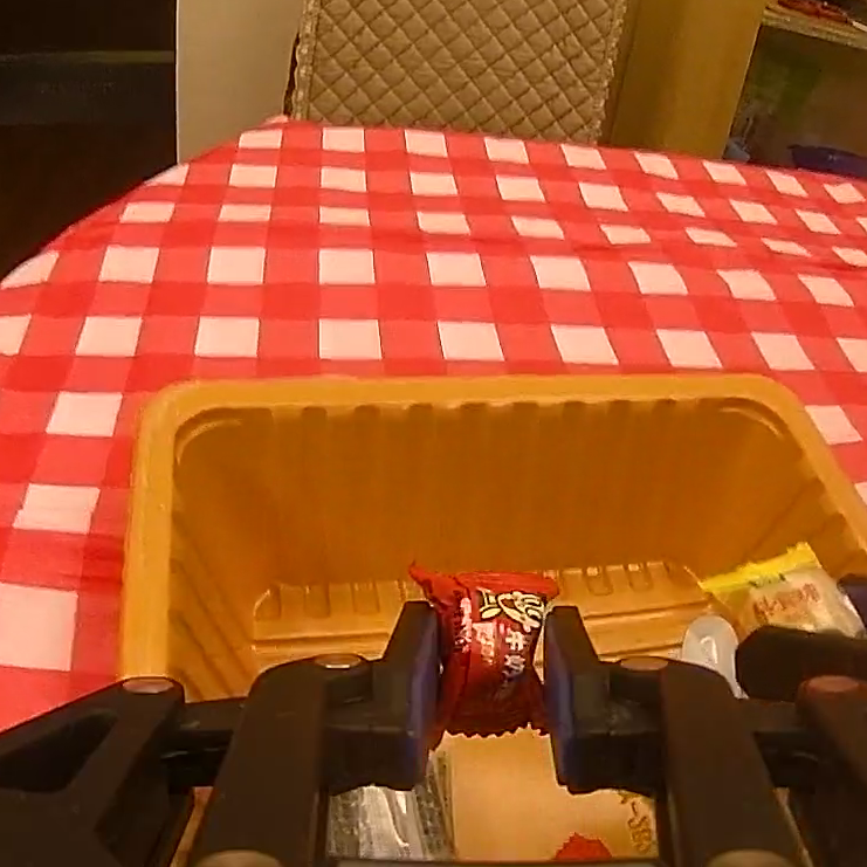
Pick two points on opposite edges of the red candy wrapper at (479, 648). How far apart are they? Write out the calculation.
True span ≈ 2.9 cm
Opposite edges: (475, 736), (484, 571)
Span in pixels = √((484 − 475)² + (736 − 571)²) = 165 px
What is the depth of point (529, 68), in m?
1.133
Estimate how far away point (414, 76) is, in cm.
111.1
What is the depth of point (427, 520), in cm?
28.2
